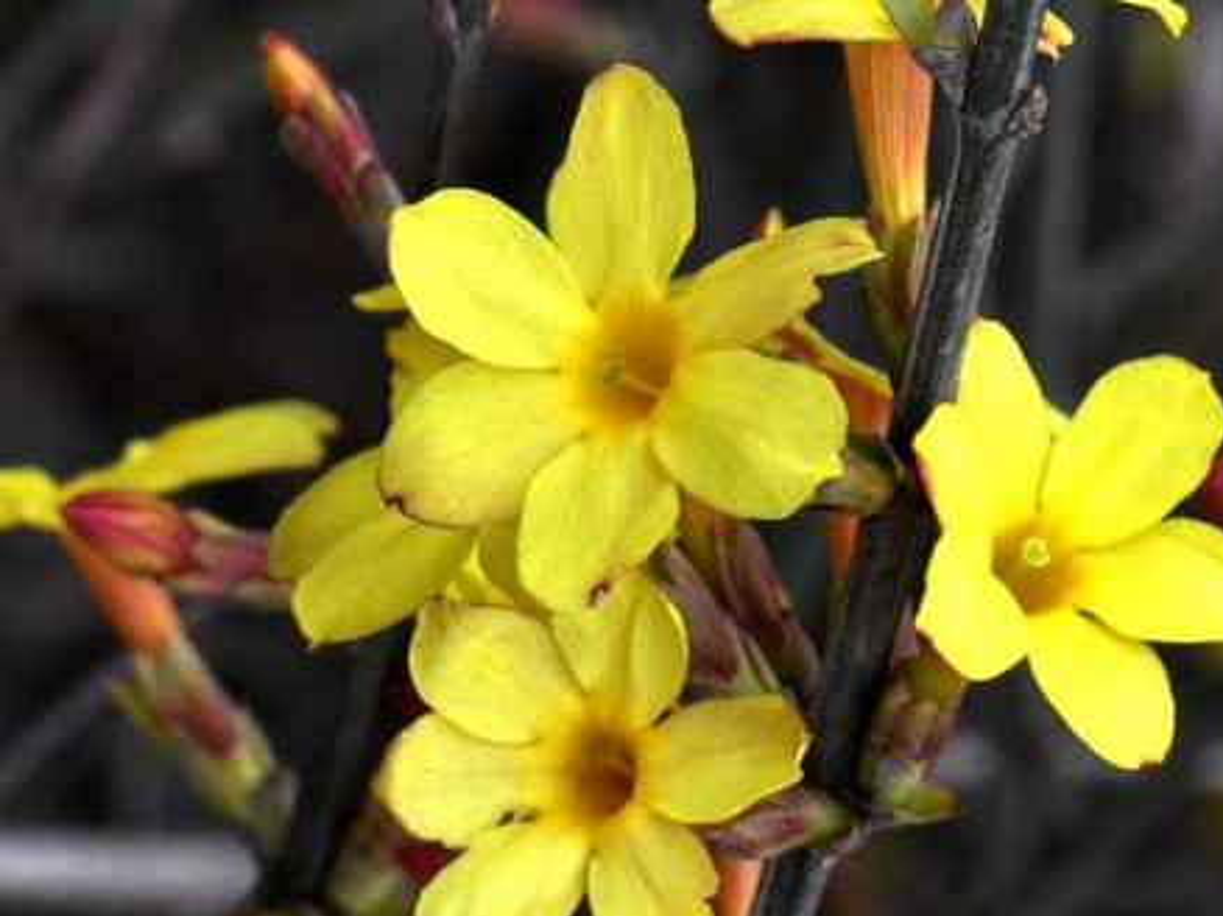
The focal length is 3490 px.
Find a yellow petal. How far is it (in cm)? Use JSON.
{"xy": [216, 448], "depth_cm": 16.5}
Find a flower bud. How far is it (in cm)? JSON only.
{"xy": [177, 545], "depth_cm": 16.3}
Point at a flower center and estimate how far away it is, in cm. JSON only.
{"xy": [624, 361], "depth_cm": 14.5}
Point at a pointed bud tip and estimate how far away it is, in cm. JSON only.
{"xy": [132, 532], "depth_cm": 16.2}
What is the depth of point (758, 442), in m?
0.135
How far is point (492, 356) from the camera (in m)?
0.143
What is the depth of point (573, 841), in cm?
14.3
